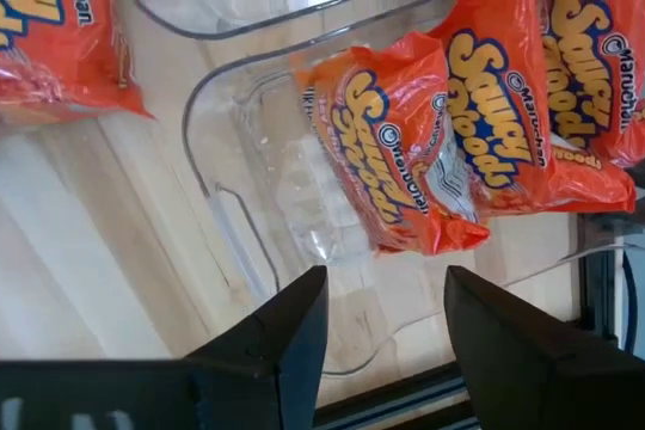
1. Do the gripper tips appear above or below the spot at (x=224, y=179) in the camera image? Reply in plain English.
The gripper tips appear below the spot at (x=224, y=179) in the camera image.
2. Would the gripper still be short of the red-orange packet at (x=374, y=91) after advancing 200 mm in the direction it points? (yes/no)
No.
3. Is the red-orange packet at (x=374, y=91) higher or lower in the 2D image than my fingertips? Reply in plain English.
The red-orange packet at (x=374, y=91) is higher in the 2D image.
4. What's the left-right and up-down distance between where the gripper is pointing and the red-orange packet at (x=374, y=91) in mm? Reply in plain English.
Shift 0 mm to the left and 48 mm up.
